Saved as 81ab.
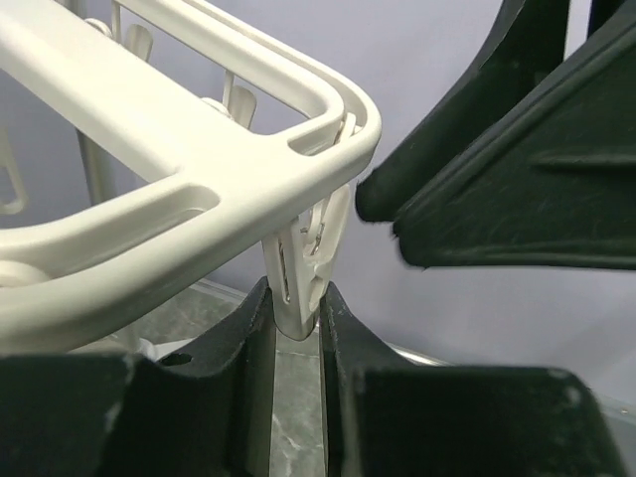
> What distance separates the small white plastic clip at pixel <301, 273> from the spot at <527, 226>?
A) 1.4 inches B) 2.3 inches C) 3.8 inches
B)
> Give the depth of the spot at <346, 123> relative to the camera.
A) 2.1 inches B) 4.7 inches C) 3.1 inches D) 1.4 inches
B)
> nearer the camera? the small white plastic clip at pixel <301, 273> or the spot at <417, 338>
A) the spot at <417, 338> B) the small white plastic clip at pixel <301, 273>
B)
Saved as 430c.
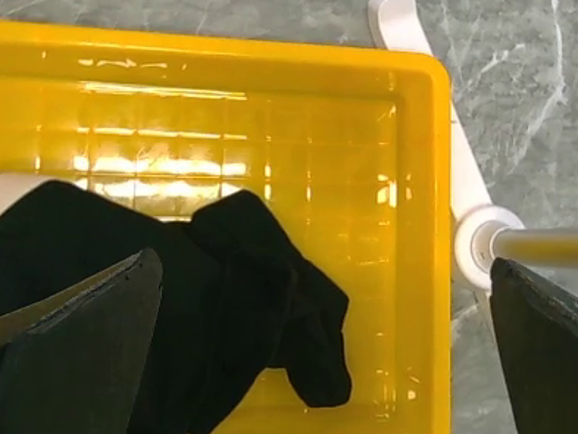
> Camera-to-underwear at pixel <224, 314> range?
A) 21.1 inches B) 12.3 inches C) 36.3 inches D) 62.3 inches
B)
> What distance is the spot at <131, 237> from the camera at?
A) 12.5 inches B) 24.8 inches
A)
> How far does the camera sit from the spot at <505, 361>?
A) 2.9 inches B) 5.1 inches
B)
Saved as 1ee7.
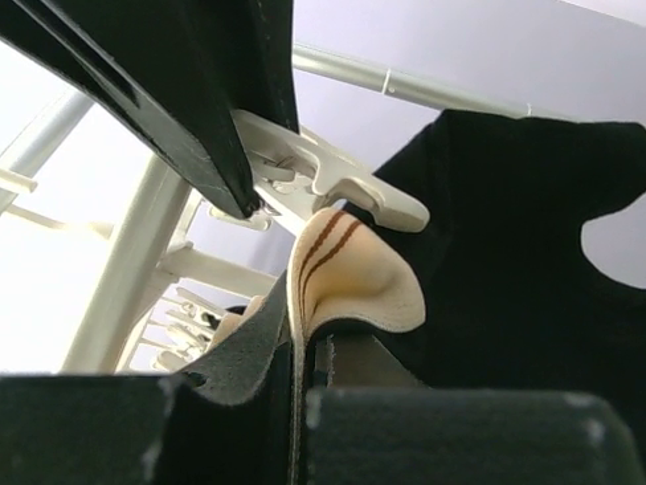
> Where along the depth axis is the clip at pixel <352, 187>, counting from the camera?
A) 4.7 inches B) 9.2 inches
A)
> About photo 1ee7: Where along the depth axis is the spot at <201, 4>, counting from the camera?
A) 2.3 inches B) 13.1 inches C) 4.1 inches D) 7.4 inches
C)
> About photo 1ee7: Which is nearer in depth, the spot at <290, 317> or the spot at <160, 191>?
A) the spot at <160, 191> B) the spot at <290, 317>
B)
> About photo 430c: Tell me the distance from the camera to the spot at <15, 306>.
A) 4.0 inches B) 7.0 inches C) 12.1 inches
C)
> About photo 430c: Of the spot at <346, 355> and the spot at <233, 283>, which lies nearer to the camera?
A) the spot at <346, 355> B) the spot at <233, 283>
B)
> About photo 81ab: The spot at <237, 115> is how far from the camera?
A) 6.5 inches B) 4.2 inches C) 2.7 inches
A)
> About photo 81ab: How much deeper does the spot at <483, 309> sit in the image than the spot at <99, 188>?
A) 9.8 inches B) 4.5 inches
A)
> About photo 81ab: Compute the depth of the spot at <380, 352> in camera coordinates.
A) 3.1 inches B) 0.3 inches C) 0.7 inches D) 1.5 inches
A)
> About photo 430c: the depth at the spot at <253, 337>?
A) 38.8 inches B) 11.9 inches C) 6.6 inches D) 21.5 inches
B)
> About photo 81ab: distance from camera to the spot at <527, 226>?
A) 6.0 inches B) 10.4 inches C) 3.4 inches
C)
